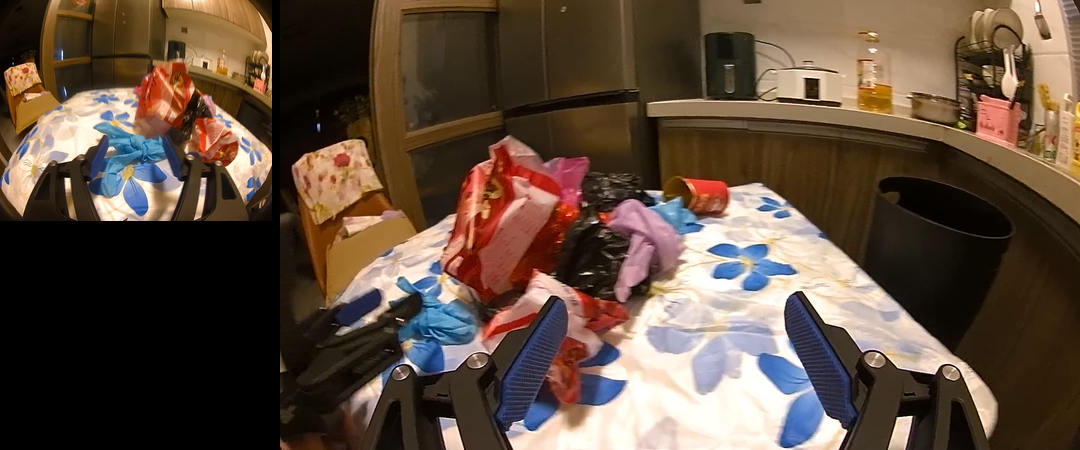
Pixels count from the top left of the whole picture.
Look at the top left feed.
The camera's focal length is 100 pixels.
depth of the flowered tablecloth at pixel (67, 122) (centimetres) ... 20.3
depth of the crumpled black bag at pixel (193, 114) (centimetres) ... 21.1
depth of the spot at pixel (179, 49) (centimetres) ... 101.5
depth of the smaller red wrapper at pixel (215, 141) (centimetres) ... 12.0
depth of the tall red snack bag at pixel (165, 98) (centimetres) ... 16.7
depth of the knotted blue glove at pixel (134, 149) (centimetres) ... 13.1
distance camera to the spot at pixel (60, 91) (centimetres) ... 90.4
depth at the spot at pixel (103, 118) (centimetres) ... 24.1
